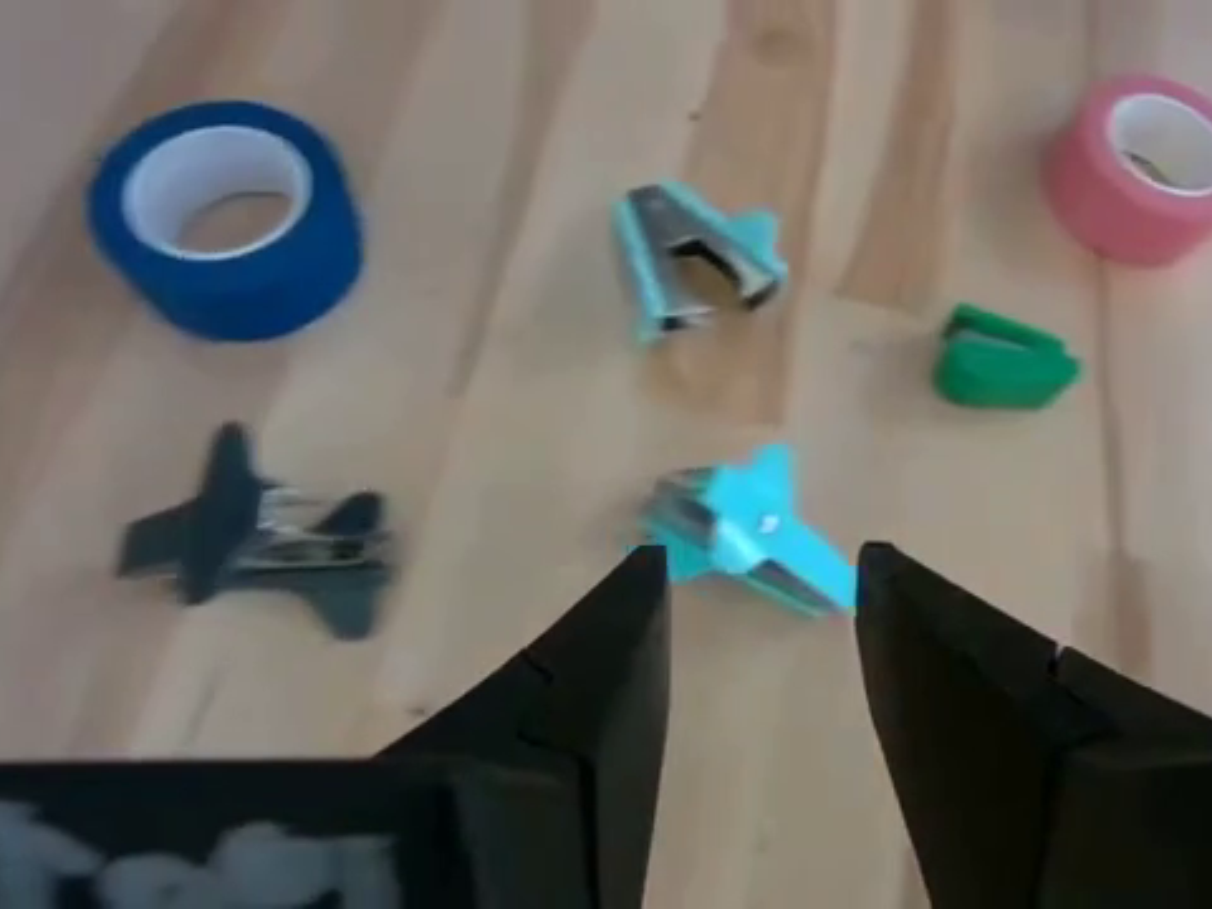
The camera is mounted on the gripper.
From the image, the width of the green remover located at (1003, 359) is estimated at 2.6 cm.
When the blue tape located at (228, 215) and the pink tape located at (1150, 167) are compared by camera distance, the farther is the pink tape.
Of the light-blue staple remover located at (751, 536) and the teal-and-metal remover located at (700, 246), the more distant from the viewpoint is the teal-and-metal remover.
